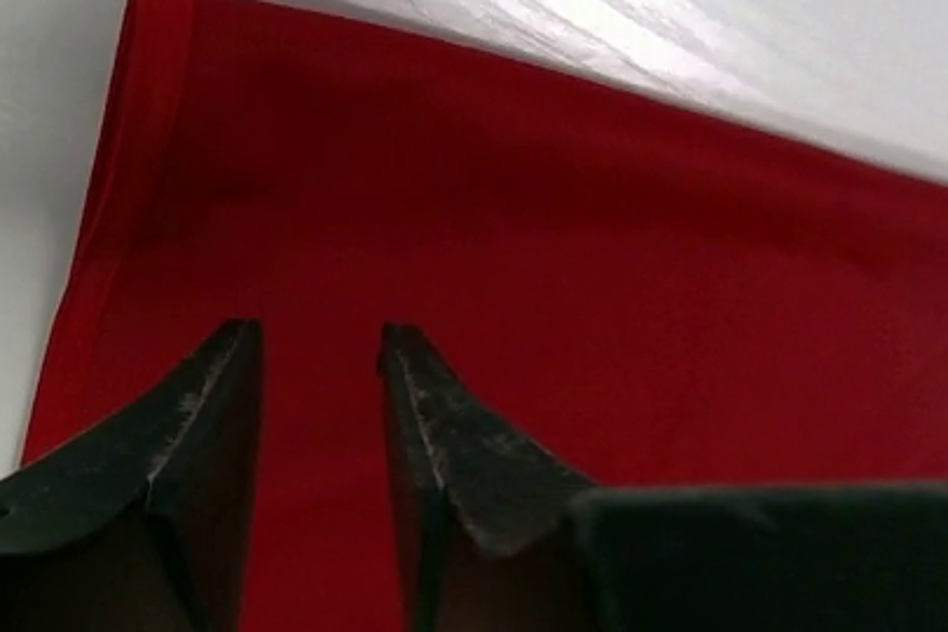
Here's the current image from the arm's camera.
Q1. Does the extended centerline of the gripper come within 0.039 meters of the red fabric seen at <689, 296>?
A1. nope

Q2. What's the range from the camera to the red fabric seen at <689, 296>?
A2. 0.199 meters

